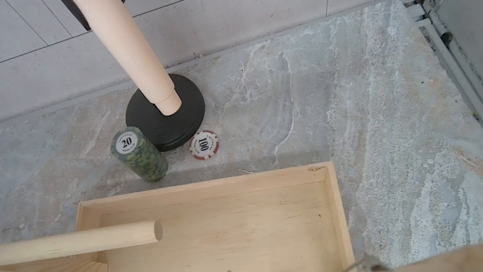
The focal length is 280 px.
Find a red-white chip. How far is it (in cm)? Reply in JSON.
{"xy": [205, 145], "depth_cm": 37.4}
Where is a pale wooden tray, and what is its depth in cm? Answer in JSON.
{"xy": [252, 224], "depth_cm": 32.8}
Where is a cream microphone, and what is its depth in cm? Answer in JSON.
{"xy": [106, 1], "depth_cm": 21.3}
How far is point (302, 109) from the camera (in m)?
0.371
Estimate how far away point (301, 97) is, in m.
0.378
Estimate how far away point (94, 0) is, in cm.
20.8
